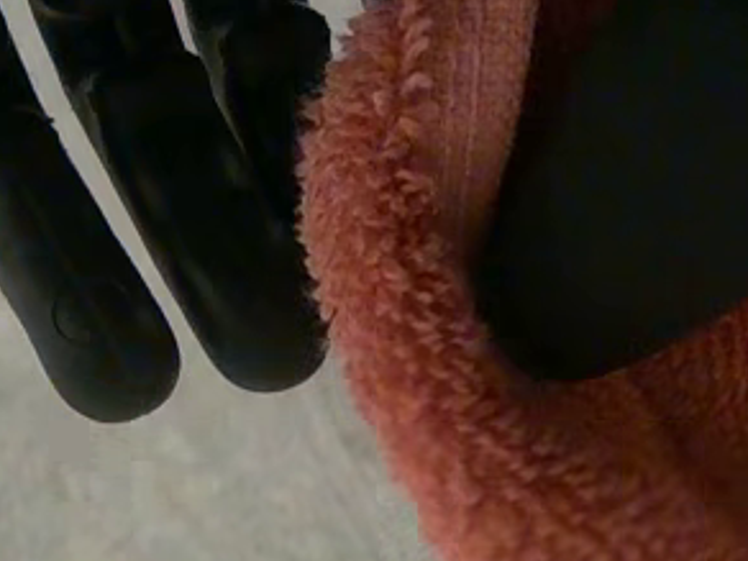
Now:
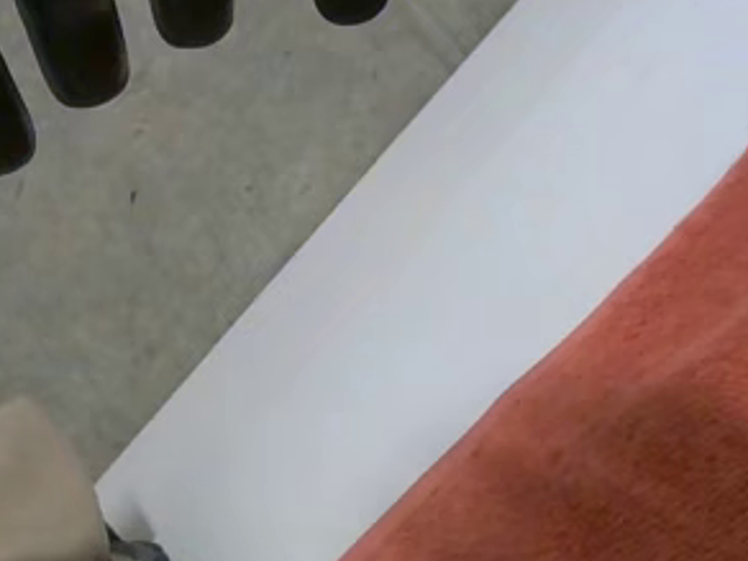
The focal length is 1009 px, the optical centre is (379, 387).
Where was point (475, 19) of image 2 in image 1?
[429, 555]
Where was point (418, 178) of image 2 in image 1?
out of view
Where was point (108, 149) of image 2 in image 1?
out of view
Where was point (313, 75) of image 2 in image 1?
out of view
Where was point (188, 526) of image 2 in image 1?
out of view
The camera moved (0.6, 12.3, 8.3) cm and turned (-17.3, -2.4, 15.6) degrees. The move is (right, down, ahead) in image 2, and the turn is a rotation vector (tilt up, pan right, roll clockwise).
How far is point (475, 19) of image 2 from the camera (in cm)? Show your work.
In image 1: (429, 555)
Lens distortion: small
With the camera's turn undone = (429, 555) rotated by (17.3, 2.4, -15.6) degrees = (473, 226)
Disparity in y = 226 - 19 = 207 px
Pixels from centre = 226 - 387 = -161 px
Depth = (focal length × move down - pixels from centre × move ahead) / disparity = (1009 × 12.3 - (-161) × 8.3) / 207 = (12410.7 - (-1336.3)) / 207 = 13747 / 207 = 66.4 cm
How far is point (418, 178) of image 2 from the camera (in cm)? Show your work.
In image 1: out of view, so can't triangulate
Estimated depth ≈ 55.4 cm
